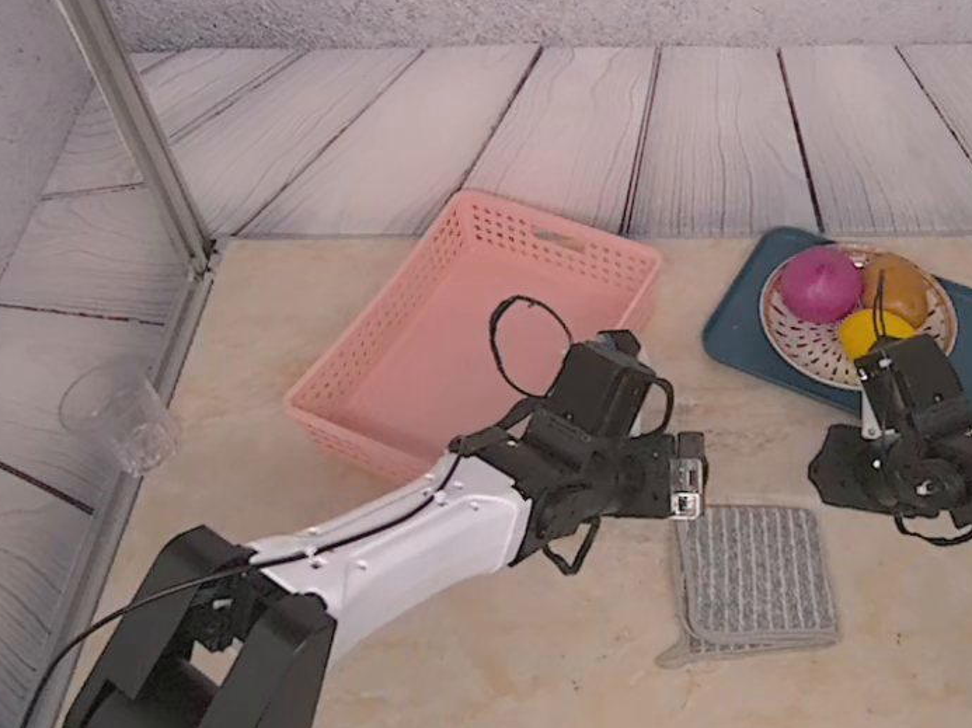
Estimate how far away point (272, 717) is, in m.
0.459
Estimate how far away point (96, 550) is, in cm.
103.2
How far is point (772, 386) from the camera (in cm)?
108.9
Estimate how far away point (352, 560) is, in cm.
52.6
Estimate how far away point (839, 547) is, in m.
0.980
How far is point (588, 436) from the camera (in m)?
0.706
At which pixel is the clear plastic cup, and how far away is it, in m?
(122, 407), 1.048 m
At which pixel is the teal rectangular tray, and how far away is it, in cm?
(737, 333), 114.3 cm
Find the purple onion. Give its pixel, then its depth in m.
(817, 285), 1.109 m
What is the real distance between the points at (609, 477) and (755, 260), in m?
0.501
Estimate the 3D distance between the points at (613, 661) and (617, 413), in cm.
29.9
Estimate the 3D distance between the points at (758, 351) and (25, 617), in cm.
72.4
